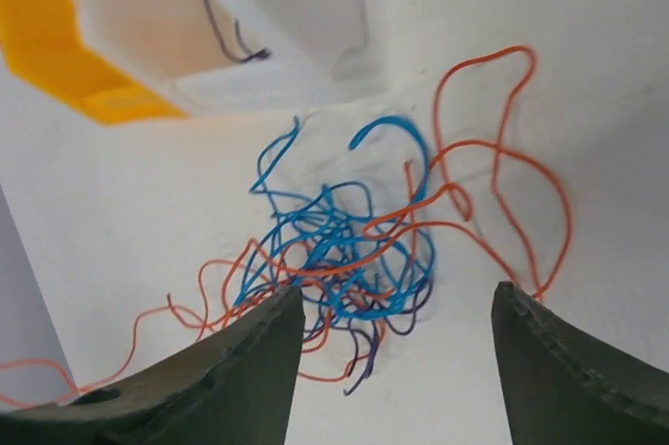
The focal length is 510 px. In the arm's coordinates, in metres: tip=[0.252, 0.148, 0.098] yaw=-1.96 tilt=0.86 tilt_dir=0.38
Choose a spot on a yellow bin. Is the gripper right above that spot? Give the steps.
Yellow bin: pixel (34, 16)
Going straight down, the gripper lands at: (522, 219)
Offset right in the picture ≈ -0.308 m
Offset up in the picture ≈ 0.091 m
Picture right, in the arm's axes = (cos(yaw), sin(yaw)) = (cos(-1.96), sin(-1.96)) = (-0.379, -0.925)
Picture up, in the arm's axes = (-sin(yaw), cos(yaw)) = (0.925, -0.379)
Move = offset right * picture right + offset up * picture up = -0.308 * (-0.379, -0.925) + 0.091 * (0.925, -0.379) = (0.201, 0.250) m
New position = tip + move = (0.252, 0.148) + (0.201, 0.250) = (0.453, 0.398) m
Length of the move = sqrt(0.201^2 + 0.250^2) = 0.321 m
Lined up (within 0.02 m)? 0.321 >= 0.02, so no
